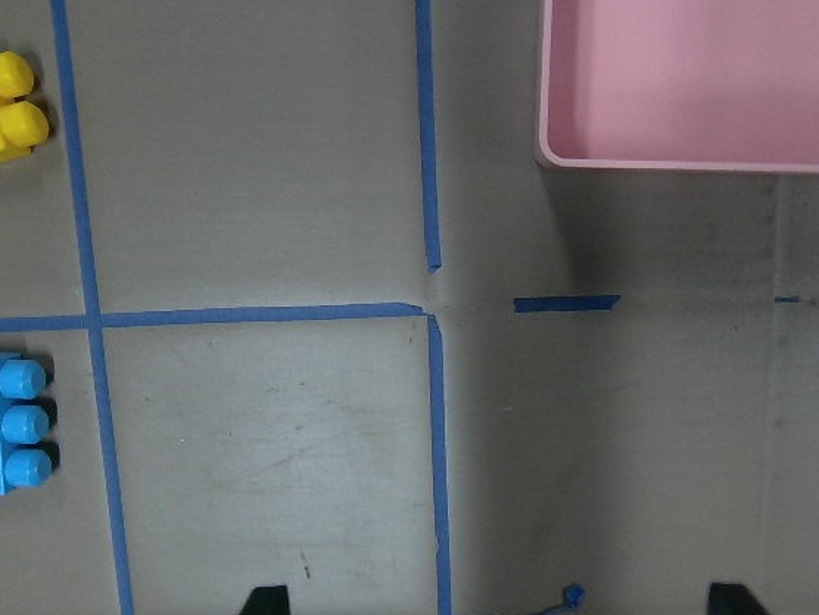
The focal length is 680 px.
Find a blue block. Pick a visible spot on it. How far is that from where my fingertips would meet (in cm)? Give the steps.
Where the fingertips would meet: at (501, 592), depth ~ 16.0 cm
Blue block: at (11, 425), depth ~ 46.9 cm
Ahead = object depth - fingertip depth = 46.9 - 16.0 = 30.9 cm
Right of the fingertips ~ -31.6 cm
Down from the fingertips ~ -0.2 cm
Distance = sqrt(ahead**2 + right**2 + down**2) = sqrt(30.9**2 + (-31.6)**2 + (-0.2)**2) = 44.2 cm
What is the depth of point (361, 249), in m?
0.48
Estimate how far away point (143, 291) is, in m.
0.48
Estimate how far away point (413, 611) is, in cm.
51.9
